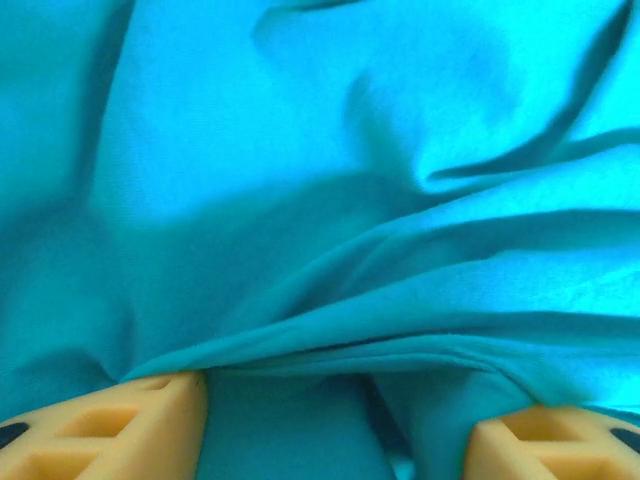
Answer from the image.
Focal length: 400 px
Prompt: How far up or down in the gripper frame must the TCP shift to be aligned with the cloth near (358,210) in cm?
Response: 3.6cm up

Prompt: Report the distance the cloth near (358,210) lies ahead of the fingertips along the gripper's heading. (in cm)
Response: 2.2cm

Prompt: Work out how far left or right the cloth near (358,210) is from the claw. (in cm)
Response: 1.0cm to the right

